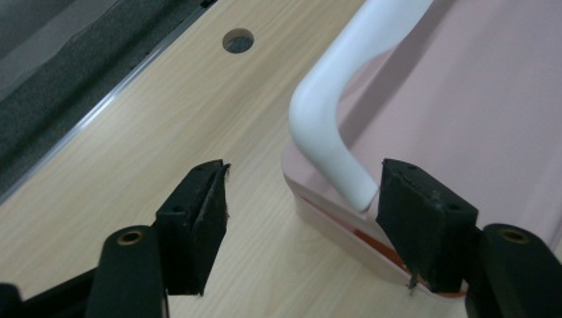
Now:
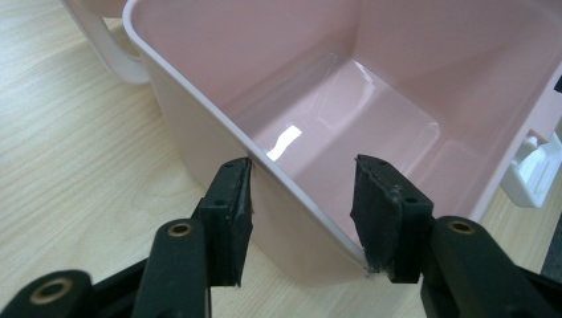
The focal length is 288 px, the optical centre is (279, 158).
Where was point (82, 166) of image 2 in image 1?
[258, 226]
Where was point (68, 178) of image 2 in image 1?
[253, 235]
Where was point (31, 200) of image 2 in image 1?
[238, 252]
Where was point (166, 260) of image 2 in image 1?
on the gripper
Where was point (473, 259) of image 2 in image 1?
on the gripper
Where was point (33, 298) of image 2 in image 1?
on the gripper
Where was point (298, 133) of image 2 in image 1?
hidden
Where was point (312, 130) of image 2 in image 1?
hidden
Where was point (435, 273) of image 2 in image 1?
on the gripper
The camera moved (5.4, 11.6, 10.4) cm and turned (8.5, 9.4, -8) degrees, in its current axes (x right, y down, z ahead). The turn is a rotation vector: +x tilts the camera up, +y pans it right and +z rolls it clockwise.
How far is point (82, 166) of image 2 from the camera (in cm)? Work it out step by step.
Same point in image 1: (258, 226)
Lens distortion: small
Corrected for the turn = (258, 226) rotated by (-8.5, -9.4, 8) degrees = (194, 268)
Shift in x = 194 - 82 = 112 px
Pixels from centre = 194 - 279 = -85 px
Depth = (focal length × move right - pixels from centre × move ahead) / shift = (288 × 5.4 - (-85) × 10.4) / 112 = (1555.2 - (-884)) / 112 = 2439.2 / 112 = 21.8 cm
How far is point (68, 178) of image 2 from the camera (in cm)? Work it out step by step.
Same point in image 1: (253, 235)
Lens distortion: small
Corrected for the turn = (253, 235) rotated by (-8.5, -9.4, 8) degrees = (187, 278)
Shift in x = 187 - 68 = 119 px
Pixels from centre = 187 - 279 = -92 px
Depth = (focal length × move right - pixels from centre × move ahead) / shift = (288 × 5.4 - (-92) × 10.4) / 119 = (1555.2 - (-956.8)) / 119 = 2512 / 119 = 21.1 cm
